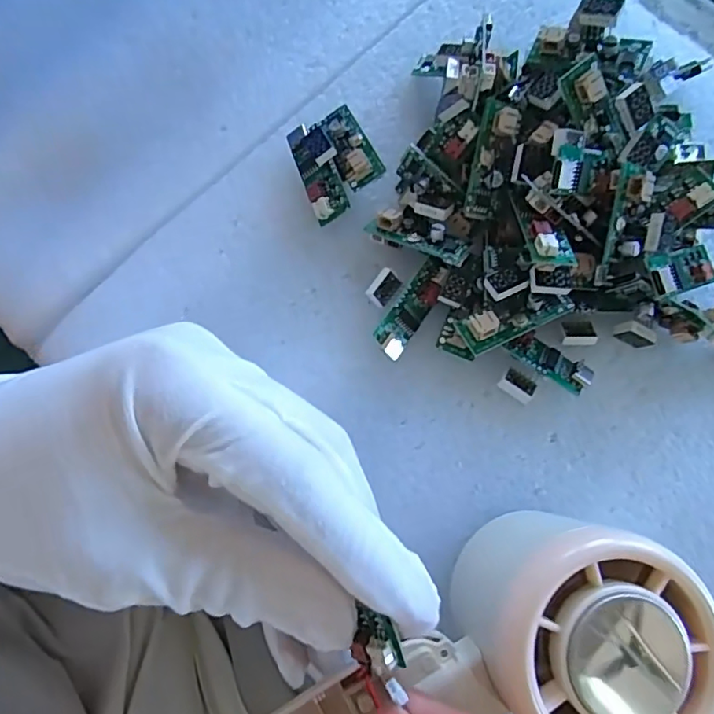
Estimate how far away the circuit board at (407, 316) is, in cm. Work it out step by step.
Edges: (442, 264), (383, 352)
Real size ≈ 3.7 cm
Apparent size = √((442 - 383)² + (352 - 264)²) = 106 px
Focal length ≈ 560 px
Depth = focal length × real size / apparent size = 560 × 3.7 / 106 = 19.5 cm
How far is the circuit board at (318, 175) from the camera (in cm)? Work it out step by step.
Edges: (302, 125), (335, 218)
Real size ≈ 3.7 cm
Apparent size = √((335 - 302)² + (218 - 125)²) = 99 px
Depth = focal length × real size / apparent size = 560 × 3.7 / 99 = 20.9 cm
